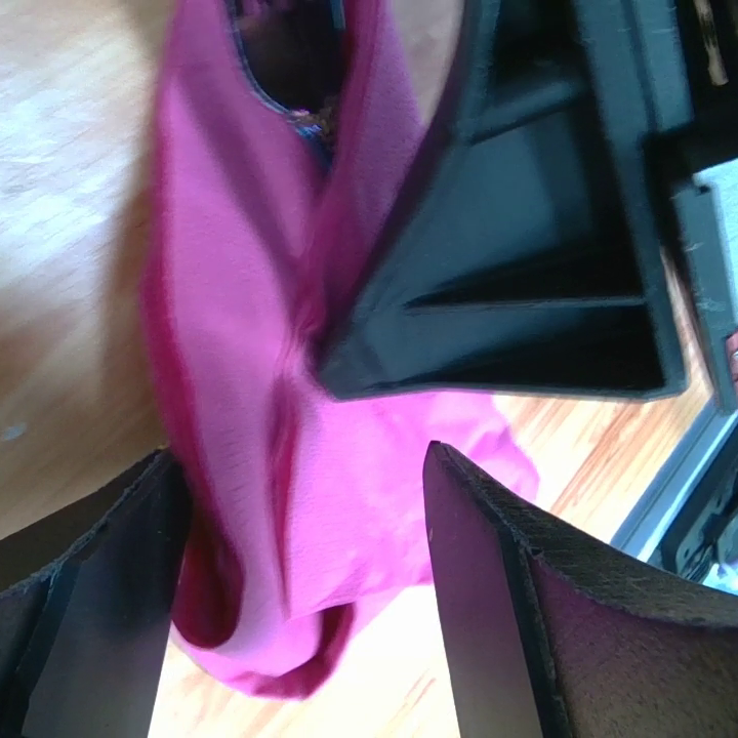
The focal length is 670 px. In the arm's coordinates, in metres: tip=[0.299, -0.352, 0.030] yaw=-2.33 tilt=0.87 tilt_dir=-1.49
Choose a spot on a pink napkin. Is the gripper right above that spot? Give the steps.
Pink napkin: pixel (305, 549)
Where the gripper would land: (272, 442)
Gap right in the image: about 0.007 m
Gap up in the image: about -0.029 m
Image right, in the arm's axes = (cos(yaw), sin(yaw)) = (cos(-2.33), sin(-2.33)) = (-0.688, -0.725)
Image up, in the arm's axes = (-sin(yaw), cos(yaw)) = (0.725, -0.688)
Move = gap right * image right + gap up * image up = 0.007 * (-0.688, -0.725) + (-0.029) * (0.725, -0.688) = (-0.026, 0.015) m
Target = tip + move = (0.299, -0.352) + (-0.026, 0.015) = (0.273, -0.337) m
Distance to move = sqrt((-0.026)^2 + 0.015^2) = 0.030 m
Lined up (within 0.02 m)? 0.030 >= 0.02, so no
